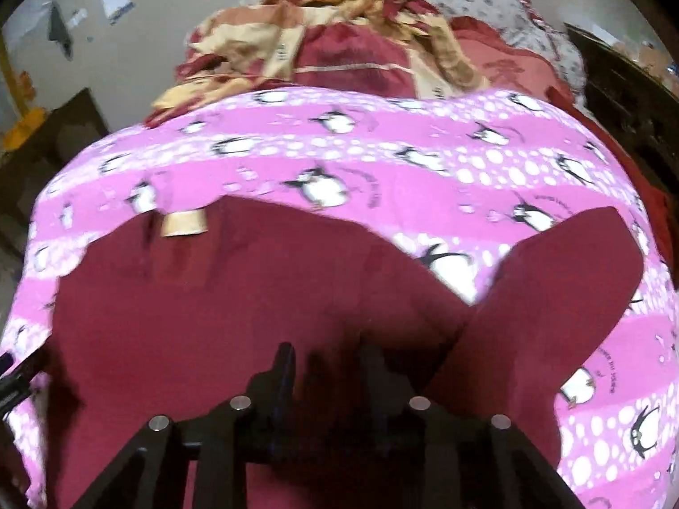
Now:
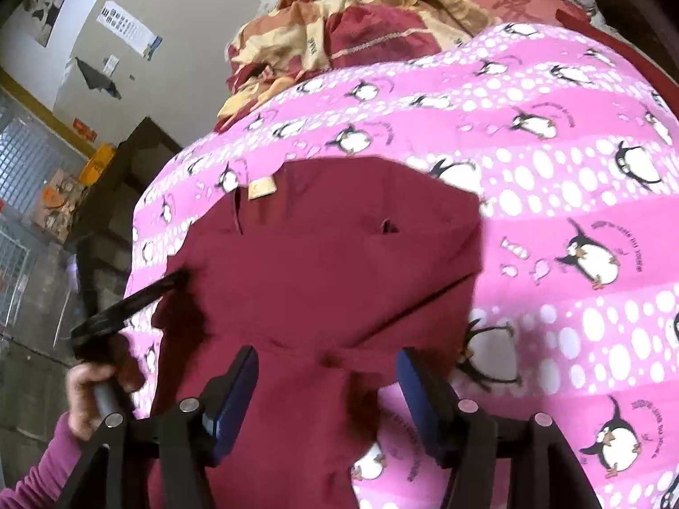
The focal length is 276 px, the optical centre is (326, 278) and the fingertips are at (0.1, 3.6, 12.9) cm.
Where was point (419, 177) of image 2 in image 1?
[407, 262]
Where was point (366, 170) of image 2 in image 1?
[343, 241]
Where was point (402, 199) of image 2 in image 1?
[390, 295]
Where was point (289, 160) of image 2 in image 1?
[230, 192]
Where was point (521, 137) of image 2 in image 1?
[525, 234]
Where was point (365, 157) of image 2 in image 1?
[342, 220]
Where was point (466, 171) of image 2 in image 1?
[460, 264]
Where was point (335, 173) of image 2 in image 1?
[296, 232]
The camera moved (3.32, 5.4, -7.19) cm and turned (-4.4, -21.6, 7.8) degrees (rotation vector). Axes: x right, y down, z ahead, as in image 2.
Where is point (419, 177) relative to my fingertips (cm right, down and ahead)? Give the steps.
Same point in image 1: (407, 262)
Lens distortion: small
Without the rotation = (407, 262) rotated by (4.4, 21.6, -7.8) degrees = (537, 213)
Shift in x = 537 − 419 = 118 px
Pixels from centre = 537 − 326 = 211 px
Depth = (focal length × move right − pixels from centre × move ahead) / shift = (276 × 3.32 − 211 × (-7.19)) / 118 = (916.32 − (-1517.09)) / 118 = 2433.41 / 118 = 20.6 cm
Right of the camera ≈ 7.7 cm
Down from the camera ≈ -8.4 cm
From the fingertips = (right, down, depth) − fingertips = (7.7, -8.4, 20.6) − (0.1, 3.6, 12.9) = (7.6, -12.0, 7.7) cm
If I closed now, would that point be between the fingertips? no
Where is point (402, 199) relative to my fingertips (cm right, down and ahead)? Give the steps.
Same point in image 1: (390, 295)
Lens distortion: small
Without the rotation = (390, 295) rotated by (4.4, 21.6, -7.8) degrees = (517, 256)
Shift in x = 517 − 402 = 115 px
Pixels from centre = 517 − 326 = 191 px
Depth = (focal length × move right − pixels from centre × move ahead) / shift = (276 × 3.32 − 191 × (-7.19)) / 115 = (916.32 − (-1373.29)) / 115 = 2289.61 / 115 = 19.9 cm
Right of the camera ≈ 5.8 cm
Down from the camera ≈ -6.1 cm
From the fingertips = (right, down, depth) − fingertips = (5.8, -6.1, 19.9) − (0.1, 3.6, 12.9) = (5.7, -9.7, 7.0) cm
If I closed now, would that point be between the fingertips? no
